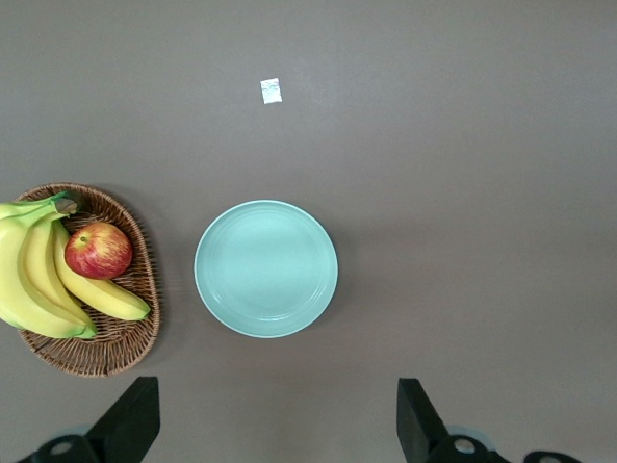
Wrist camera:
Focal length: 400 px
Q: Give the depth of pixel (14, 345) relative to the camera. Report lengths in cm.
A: 59.8
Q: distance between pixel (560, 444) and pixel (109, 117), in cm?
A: 83.8
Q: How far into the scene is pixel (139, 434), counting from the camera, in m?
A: 0.131
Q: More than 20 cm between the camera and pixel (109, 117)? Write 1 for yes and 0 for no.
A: 1
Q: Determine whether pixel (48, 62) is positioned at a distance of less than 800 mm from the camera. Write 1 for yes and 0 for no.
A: 1
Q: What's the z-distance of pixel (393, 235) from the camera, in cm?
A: 57.4
